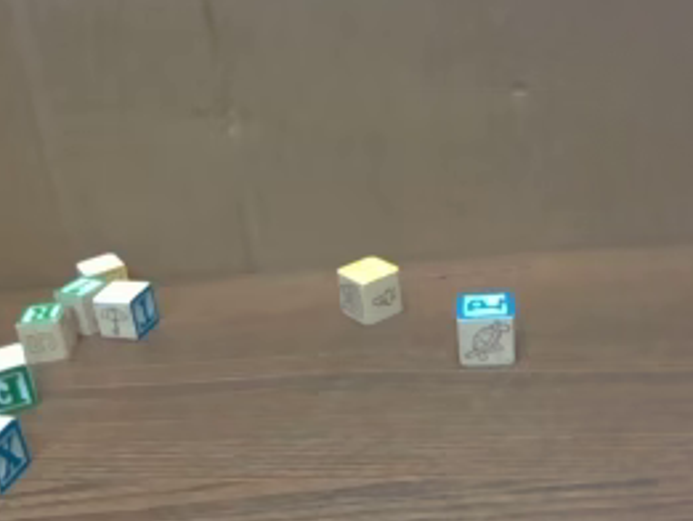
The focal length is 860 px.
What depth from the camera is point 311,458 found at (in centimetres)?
43.0

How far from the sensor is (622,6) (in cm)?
56.4

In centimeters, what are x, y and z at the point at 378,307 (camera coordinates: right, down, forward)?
(1.8, 3.0, 55.3)

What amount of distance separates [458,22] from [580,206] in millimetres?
150

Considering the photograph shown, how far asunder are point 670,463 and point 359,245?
29.6 centimetres

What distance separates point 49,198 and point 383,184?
0.261m

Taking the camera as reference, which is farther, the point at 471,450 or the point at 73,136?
the point at 73,136

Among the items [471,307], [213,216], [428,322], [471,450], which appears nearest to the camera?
[471,450]

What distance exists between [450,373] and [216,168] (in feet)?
0.805

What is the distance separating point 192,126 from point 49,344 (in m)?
0.188

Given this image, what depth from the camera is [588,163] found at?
0.605m

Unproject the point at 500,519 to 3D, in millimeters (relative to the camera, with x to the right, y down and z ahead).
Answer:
(65, 112, 377)

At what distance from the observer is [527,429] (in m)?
0.435

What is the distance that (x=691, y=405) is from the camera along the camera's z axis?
44.2cm

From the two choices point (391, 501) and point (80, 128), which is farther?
point (80, 128)

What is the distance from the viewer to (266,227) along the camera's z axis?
647 mm

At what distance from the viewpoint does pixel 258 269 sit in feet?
2.172

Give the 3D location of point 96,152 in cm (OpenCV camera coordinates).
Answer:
(-18.9, -8.1, 63.7)

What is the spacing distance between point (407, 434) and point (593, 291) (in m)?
0.186

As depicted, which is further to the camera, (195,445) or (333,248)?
(333,248)

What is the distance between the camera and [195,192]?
0.642 metres

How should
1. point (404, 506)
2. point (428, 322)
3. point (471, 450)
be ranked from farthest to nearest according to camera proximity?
point (428, 322) > point (471, 450) > point (404, 506)

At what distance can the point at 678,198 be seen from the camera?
610 mm
